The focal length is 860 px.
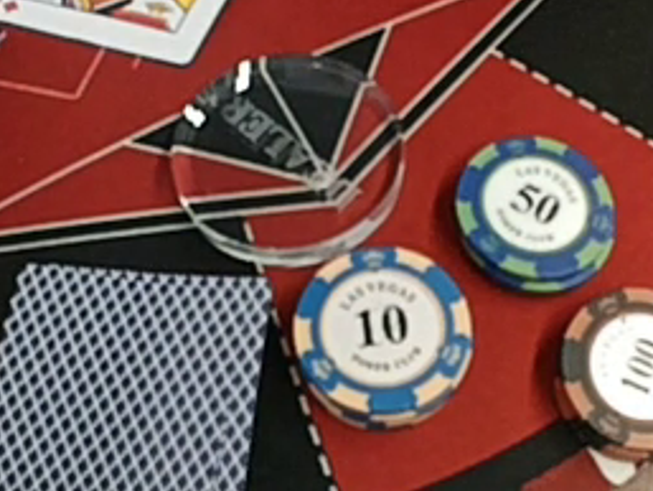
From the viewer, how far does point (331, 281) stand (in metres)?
0.197

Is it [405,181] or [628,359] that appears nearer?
[628,359]

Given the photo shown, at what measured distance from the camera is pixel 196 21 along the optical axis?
0.249 m

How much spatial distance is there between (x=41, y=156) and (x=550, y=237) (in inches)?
5.50

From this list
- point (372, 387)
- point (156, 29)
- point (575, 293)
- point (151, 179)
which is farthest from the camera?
point (156, 29)

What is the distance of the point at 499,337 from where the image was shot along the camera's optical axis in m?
0.202

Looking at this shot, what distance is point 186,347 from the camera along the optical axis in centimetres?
20.3

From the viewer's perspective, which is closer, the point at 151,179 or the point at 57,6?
the point at 151,179

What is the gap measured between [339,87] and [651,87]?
9.0 cm

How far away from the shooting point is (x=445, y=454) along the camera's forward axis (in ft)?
0.626

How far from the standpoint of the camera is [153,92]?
240mm

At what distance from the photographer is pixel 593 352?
18.9 cm

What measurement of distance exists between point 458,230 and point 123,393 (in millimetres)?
92

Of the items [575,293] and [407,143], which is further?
[407,143]

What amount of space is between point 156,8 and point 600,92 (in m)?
0.133

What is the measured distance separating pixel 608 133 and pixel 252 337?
0.112m

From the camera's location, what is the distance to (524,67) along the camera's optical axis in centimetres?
23.8

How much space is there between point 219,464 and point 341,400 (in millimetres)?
32

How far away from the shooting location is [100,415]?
0.198 metres

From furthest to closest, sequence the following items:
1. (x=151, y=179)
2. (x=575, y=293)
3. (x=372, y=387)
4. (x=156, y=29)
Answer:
(x=156, y=29)
(x=151, y=179)
(x=575, y=293)
(x=372, y=387)

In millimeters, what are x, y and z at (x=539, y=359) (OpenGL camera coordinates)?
(51, -27, -200)

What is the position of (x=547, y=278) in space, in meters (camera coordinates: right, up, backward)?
(0.052, -0.007, -0.199)

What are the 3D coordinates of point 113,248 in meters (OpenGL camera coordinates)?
(-0.056, 0.000, -0.219)
